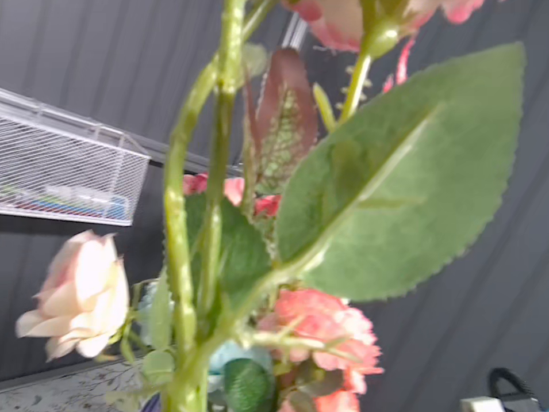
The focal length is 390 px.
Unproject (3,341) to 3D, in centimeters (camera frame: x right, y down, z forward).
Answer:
(-47.9, 22.4, 57.9)

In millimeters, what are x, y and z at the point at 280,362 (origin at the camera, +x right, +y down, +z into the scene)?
(2, 97, 254)

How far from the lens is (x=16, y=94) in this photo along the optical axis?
18.85 inches

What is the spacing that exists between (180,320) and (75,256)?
0.17 m

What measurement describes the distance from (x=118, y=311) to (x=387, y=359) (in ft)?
2.17

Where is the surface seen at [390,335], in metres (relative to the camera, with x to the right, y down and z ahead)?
(0.206, 0.231, 0.779)

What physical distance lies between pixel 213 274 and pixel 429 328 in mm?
746

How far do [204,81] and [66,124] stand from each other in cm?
53.1

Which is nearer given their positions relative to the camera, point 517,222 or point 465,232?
point 465,232

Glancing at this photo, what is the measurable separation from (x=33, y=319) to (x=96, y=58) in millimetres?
472

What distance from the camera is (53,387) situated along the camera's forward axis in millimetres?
630

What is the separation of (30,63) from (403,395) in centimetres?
80.5

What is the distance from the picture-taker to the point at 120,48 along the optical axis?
1.955 feet

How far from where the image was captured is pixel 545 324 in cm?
68.6

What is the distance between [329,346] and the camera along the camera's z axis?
0.741 feet

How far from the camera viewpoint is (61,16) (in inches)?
19.93

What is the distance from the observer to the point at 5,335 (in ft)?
1.90

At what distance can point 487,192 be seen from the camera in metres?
0.08

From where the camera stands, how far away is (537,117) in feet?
2.37
